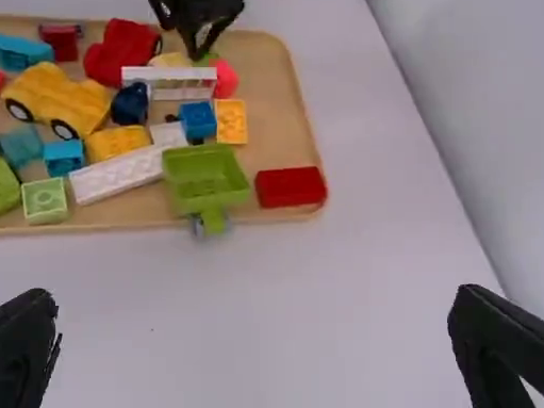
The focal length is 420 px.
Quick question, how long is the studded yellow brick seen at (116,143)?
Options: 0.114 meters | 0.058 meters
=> 0.058 meters
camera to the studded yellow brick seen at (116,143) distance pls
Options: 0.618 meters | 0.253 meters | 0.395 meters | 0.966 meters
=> 0.395 meters
